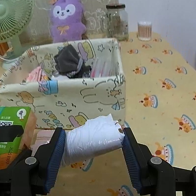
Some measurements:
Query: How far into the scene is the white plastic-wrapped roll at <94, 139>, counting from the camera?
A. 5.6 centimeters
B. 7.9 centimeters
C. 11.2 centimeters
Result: C
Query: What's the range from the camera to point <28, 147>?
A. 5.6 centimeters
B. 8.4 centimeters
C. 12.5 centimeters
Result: C
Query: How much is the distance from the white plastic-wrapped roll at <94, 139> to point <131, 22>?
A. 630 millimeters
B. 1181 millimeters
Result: A
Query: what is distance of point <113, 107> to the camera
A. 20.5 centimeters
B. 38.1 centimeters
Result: A
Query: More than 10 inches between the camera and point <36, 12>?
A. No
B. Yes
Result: B
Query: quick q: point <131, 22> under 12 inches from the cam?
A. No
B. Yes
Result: A
